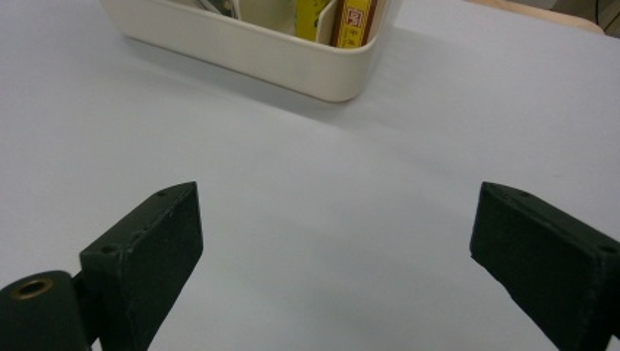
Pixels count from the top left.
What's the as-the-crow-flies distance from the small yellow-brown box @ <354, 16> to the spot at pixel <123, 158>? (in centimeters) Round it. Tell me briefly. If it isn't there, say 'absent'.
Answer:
About 17 cm apart.
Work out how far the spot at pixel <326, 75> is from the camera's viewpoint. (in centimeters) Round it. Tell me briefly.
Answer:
20 cm or so.
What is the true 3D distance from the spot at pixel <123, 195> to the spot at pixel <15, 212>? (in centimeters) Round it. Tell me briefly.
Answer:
5 cm
